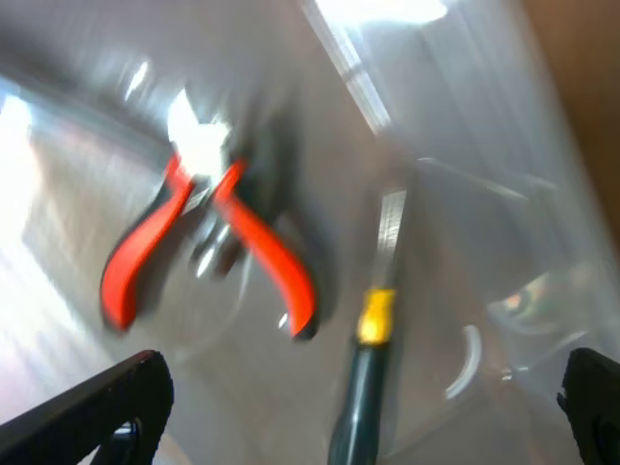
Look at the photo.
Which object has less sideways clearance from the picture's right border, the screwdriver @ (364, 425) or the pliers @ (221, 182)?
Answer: The screwdriver.
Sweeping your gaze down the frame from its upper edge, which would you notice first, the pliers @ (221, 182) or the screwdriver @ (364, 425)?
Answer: The pliers.
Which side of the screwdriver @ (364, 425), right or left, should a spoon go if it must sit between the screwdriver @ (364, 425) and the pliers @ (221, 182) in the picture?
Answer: Left.
